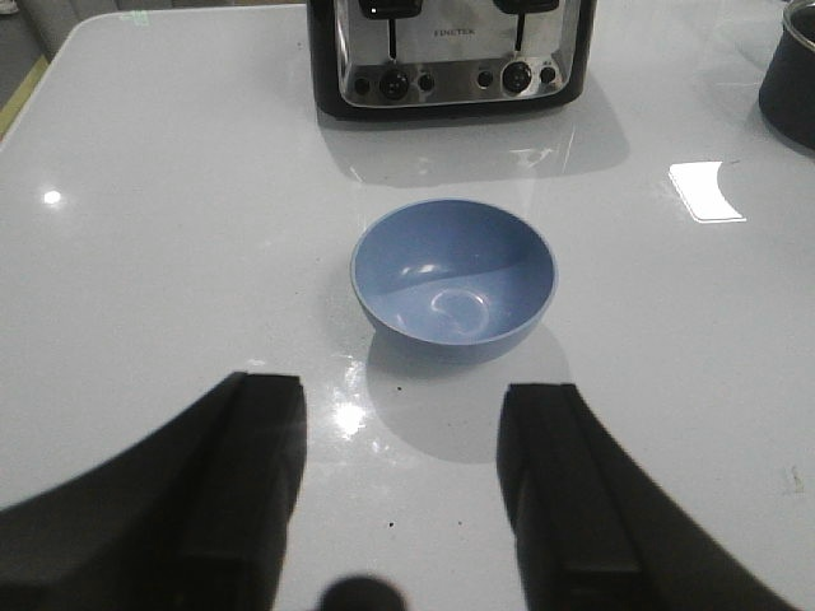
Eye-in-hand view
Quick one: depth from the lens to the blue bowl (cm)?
46.3

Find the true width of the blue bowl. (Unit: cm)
13.3

